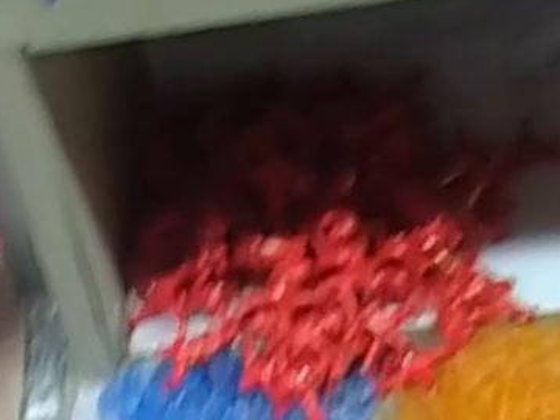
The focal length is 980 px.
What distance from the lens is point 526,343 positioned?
1.710 ft

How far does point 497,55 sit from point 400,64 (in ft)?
0.202

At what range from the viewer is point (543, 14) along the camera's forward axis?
642 mm

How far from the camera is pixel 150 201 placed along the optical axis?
0.584 metres

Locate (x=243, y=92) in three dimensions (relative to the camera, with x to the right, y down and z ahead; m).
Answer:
(-0.024, -0.073, 0.623)

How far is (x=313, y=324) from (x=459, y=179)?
0.134 metres

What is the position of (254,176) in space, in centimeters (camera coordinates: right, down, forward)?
(-1.5, -1.8, 53.9)

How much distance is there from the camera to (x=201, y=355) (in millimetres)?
505

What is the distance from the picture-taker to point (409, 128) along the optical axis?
22.38 inches

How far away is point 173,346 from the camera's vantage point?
511mm

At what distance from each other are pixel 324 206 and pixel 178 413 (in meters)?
0.134

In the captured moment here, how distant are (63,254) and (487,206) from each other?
9.72 inches

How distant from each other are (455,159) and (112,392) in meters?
0.236

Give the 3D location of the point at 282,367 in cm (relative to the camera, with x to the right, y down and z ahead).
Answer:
(0.1, 7.9, 49.1)

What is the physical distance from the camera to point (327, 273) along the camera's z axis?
0.518 m

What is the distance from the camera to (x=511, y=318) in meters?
0.526

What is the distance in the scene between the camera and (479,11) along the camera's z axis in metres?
0.646

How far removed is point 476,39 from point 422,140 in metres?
0.112
